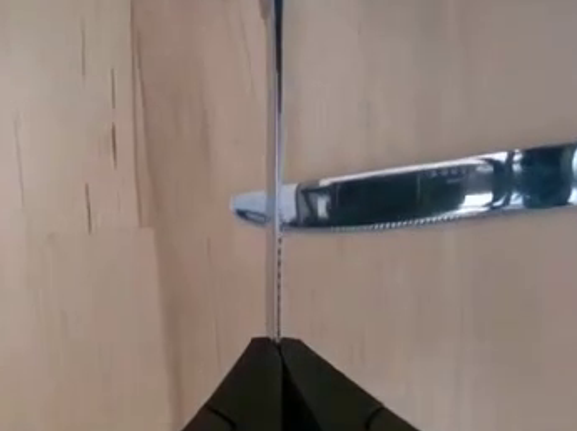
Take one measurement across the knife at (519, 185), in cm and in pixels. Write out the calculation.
True span ≈ 1.6 cm
Endpoints: (514, 149), (523, 208)
Span in the image = √((523 - 514)² + (208 - 149)²) = 60 px
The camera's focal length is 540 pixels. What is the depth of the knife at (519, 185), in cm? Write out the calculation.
Distance from the camera = focal length × true span / span in the image = 540 × 1.6 / 60 = 14.4 cm
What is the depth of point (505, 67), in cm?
13.9
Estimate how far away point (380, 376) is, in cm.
15.4
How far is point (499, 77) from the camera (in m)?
0.14
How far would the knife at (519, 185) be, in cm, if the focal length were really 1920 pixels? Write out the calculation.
Distance from the camera = focal length × true span / span in the image = 1920 × 1.6 / 60 = 51.2 cm
